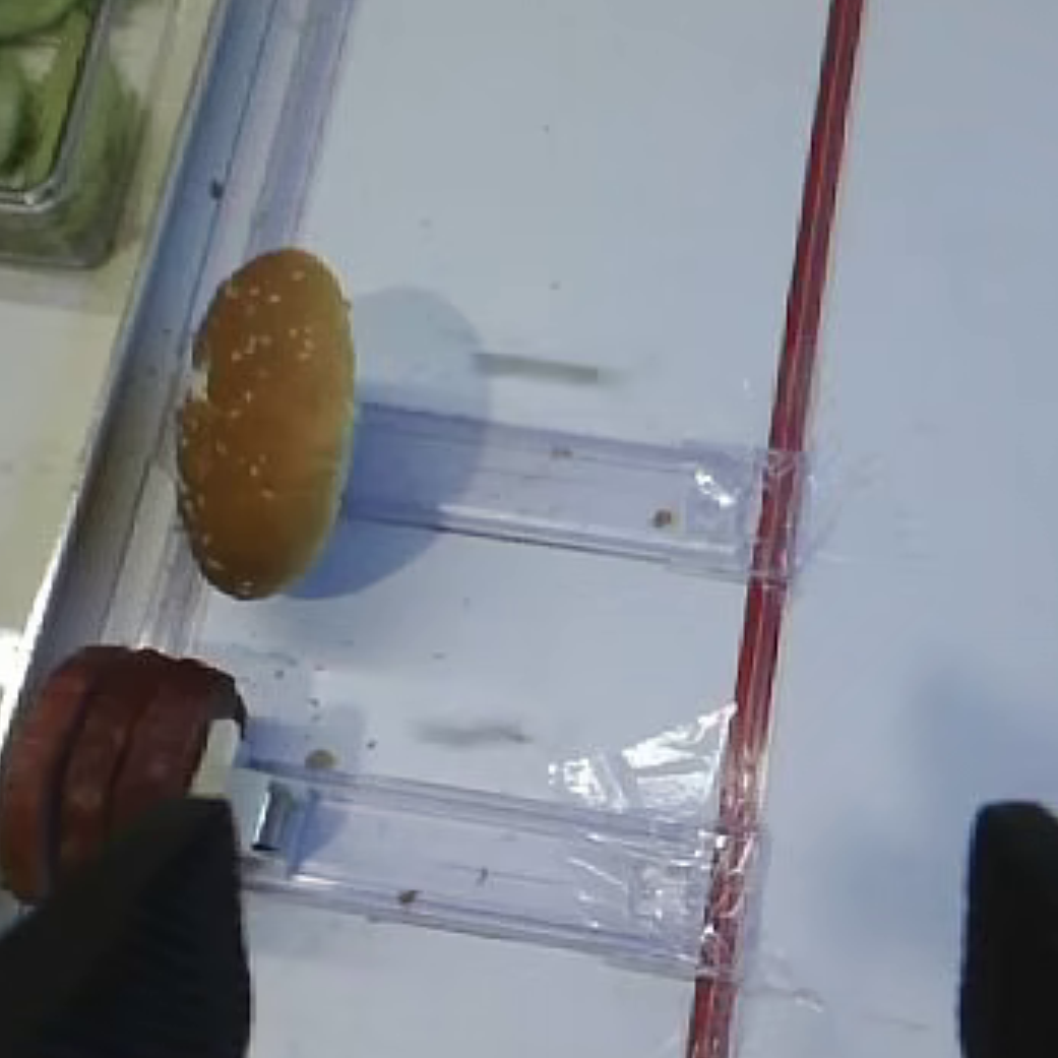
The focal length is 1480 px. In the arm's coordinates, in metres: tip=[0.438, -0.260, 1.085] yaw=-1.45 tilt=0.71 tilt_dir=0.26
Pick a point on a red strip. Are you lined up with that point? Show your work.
Red strip: at (708, 1050)
Where the gripper would land if it went straight down: (717, 982)
Error right in the picture ≈ -0.003 m
Error up in the picture ≈ -0.017 m
Picture right, in the arm's axes = (cos(yaw), sin(yaw)) = (cos(-1.45), sin(-1.45)) = (0.121, -0.993)
Picture up, in the arm's axes = (-sin(yaw), cos(yaw)) = (0.993, 0.121)
Move = error right × picture right + error up × picture up = -0.003 × (0.121, -0.993) + (-0.017) × (0.993, 0.121) = (-0.017, 0.001) m
Target = tip + move = (0.438, -0.260) + (-0.017, 0.001) = (0.421, -0.259) m
Length of the move = √((-0.017)² + 0.001²) = 0.017 m
Lined up (within 0.02 m)? 0.017 < 0.02, so yes
